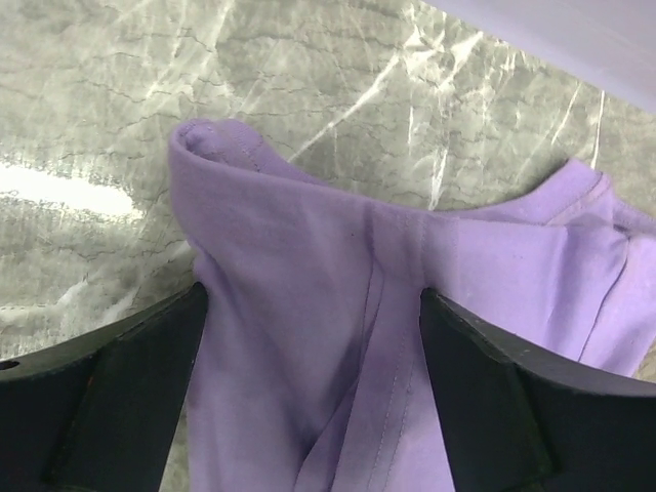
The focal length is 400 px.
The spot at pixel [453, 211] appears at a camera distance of 18.9 cm.
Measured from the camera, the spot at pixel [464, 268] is 18.6 cm away.
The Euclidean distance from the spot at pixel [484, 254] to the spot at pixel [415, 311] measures 4.8 cm.
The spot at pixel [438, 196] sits 18.5 cm from the camera.
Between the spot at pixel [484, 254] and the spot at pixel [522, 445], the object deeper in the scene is the spot at pixel [484, 254].
